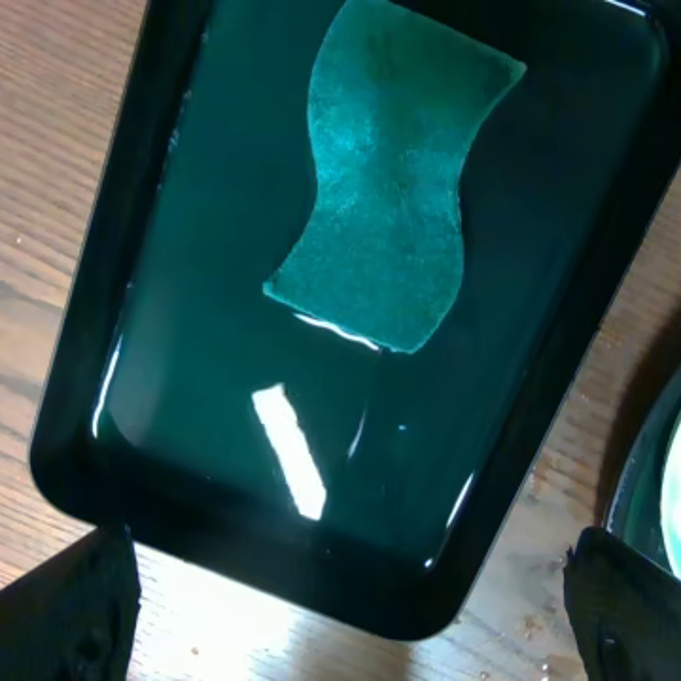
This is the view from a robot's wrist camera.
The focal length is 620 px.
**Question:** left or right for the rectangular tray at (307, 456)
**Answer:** left

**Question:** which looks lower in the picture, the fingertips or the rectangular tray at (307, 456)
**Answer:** the fingertips

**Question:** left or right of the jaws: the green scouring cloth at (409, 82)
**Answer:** right

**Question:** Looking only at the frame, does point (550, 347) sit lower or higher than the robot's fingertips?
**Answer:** higher

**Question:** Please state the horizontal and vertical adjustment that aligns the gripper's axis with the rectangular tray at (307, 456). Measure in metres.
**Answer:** 0.020 m left, then 0.097 m down

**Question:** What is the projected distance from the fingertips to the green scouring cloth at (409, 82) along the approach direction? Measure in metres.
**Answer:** ~0.172 m

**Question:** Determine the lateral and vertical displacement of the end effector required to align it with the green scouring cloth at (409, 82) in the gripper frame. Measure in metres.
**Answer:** 0.021 m right, then 0.059 m up

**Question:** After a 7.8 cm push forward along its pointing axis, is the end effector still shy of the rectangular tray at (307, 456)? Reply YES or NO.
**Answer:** YES

